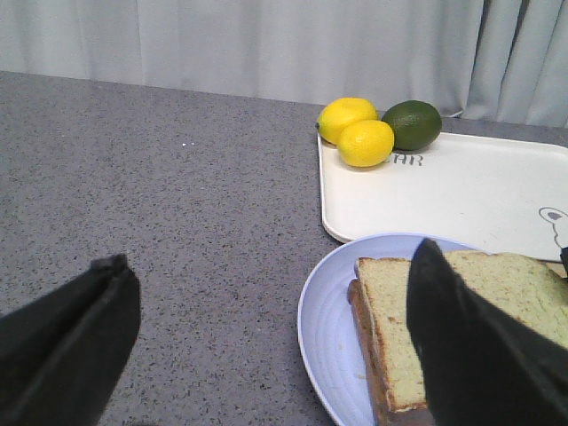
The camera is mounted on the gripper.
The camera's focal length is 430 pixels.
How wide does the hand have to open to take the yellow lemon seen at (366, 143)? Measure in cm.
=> Around 6.8 cm.
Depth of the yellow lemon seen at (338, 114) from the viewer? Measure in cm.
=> Around 56.8 cm.
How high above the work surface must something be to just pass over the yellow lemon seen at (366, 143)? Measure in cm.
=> Around 5.6 cm.
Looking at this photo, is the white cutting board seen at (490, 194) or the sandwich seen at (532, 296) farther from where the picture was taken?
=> The white cutting board.
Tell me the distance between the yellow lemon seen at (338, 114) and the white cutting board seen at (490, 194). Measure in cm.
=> Around 21.1 cm.
